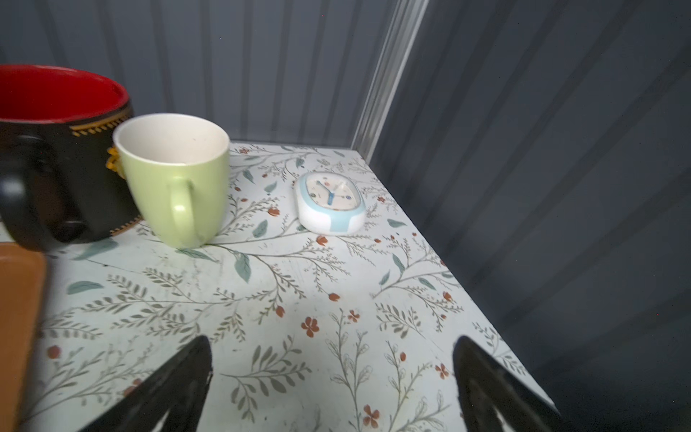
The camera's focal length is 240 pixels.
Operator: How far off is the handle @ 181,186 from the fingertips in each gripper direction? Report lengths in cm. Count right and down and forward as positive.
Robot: (-10.9, -2.2, 10.6)
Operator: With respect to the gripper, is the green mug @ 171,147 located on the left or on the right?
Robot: left
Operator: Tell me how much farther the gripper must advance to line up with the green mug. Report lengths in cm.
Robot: 17.6
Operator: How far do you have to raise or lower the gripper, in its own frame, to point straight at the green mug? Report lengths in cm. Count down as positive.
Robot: -3.2
